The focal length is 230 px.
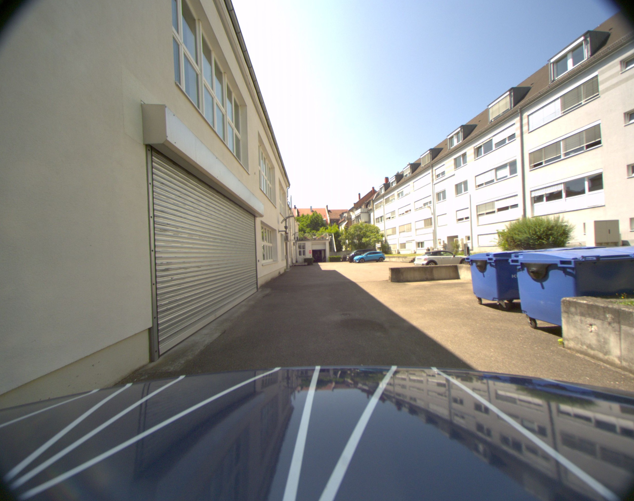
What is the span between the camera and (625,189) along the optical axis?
13.0 m

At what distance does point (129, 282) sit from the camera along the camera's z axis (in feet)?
9.89

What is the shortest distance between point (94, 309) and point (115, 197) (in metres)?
1.38

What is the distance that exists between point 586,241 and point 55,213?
16632 mm

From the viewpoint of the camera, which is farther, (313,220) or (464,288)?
(313,220)

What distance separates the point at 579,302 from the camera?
3042 millimetres

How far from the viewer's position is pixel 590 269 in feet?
9.59

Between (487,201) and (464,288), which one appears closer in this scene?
(464,288)

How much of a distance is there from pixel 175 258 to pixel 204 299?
1.37 metres

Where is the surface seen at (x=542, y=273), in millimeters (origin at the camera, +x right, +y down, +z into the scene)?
(3480, 353, 3451)

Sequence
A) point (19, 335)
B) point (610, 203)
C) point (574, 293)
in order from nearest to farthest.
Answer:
point (19, 335), point (574, 293), point (610, 203)

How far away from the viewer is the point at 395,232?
137 feet

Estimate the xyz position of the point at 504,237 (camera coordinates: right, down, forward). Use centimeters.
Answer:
(1350, -93, 1615)

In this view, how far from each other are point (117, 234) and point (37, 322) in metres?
1.22

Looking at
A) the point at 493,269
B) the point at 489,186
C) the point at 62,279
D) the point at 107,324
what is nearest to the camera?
the point at 62,279

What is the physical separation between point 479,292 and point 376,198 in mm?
47816

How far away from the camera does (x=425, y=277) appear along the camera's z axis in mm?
10048

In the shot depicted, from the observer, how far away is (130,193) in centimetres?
311

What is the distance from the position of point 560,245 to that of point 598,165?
21.1 ft

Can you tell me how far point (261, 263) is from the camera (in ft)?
34.9

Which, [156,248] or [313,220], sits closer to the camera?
[156,248]

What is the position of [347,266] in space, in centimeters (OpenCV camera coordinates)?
(334, 178, 2478)

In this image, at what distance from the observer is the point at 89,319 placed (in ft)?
8.05
